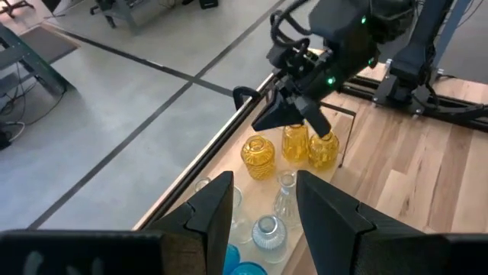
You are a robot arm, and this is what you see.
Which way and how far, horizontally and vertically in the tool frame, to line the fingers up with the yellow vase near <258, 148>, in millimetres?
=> It's 14 millimeters right and 137 millimeters down.
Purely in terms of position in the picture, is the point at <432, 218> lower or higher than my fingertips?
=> In the picture, the point at <432, 218> appears lower than the fingertips.
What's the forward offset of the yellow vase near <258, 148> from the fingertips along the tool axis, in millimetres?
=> Estimated 378 millimeters.
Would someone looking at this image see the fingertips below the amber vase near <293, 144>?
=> Yes.
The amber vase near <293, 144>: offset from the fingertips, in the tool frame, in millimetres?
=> It's 93 millimeters right, 138 millimeters down and 403 millimeters forward.
